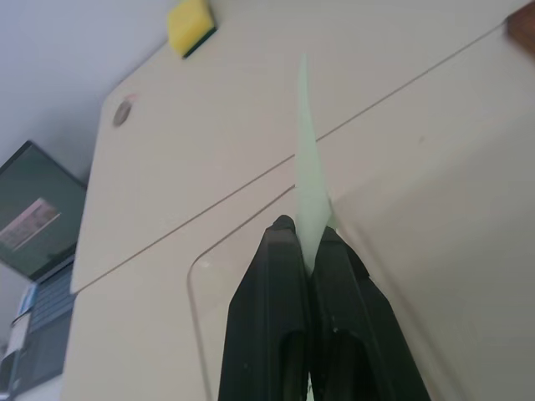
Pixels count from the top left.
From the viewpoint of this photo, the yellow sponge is 0.467 m away.
